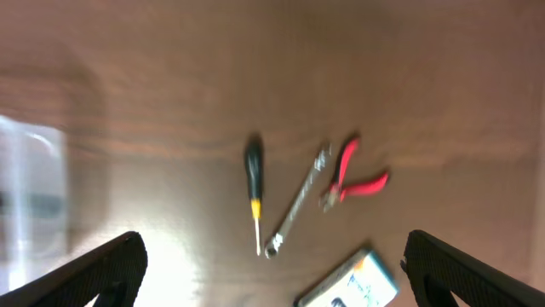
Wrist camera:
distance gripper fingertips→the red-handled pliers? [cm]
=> 31.7
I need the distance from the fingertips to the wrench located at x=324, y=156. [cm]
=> 29.5
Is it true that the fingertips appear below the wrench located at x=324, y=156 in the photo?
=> yes
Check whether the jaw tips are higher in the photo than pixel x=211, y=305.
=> yes
